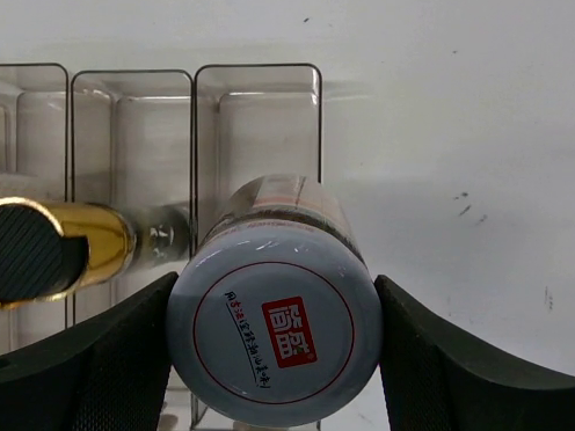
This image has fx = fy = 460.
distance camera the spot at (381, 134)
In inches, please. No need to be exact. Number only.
13
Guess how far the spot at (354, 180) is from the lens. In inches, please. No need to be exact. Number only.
13
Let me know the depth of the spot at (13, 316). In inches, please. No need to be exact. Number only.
14
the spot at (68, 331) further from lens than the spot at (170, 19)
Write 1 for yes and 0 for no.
0
